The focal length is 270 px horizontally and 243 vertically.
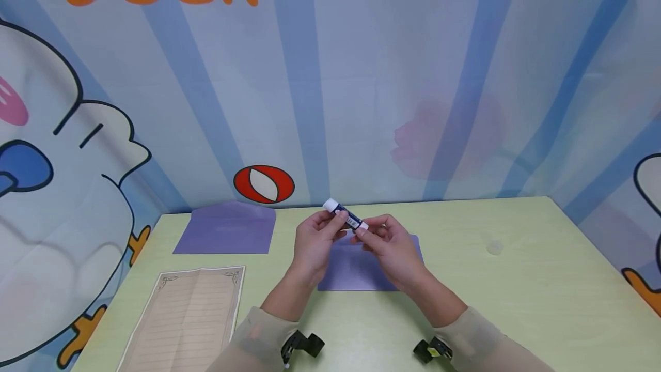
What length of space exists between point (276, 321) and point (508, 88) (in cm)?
55.9

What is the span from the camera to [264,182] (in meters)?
0.631

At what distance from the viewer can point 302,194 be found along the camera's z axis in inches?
26.28

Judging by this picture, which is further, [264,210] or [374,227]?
[264,210]

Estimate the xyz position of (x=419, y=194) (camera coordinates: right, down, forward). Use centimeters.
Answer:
(22.4, 2.2, 67.7)

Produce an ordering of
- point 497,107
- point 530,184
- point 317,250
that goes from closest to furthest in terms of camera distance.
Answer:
point 317,250 → point 497,107 → point 530,184

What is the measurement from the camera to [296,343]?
0.377 meters

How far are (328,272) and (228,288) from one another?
0.201 meters

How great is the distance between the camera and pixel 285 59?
0.420 meters

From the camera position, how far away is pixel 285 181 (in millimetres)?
634

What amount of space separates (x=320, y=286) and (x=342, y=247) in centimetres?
10.5

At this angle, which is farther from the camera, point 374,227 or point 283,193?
point 283,193

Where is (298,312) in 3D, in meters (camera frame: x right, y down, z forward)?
(-0.049, 0.209, 0.400)

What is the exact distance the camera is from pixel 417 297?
0.411 metres

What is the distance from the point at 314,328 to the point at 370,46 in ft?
1.723

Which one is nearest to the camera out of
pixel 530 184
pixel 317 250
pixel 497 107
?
pixel 317 250

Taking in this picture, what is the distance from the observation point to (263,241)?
2.028 feet

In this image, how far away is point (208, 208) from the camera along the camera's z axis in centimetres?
66.4

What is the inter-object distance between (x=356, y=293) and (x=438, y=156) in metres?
0.356

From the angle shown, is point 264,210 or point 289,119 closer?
point 289,119

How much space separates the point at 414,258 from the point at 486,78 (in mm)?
352

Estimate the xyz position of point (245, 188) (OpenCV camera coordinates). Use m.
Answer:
(-0.207, 0.005, 0.644)

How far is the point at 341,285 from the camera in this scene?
1.728ft
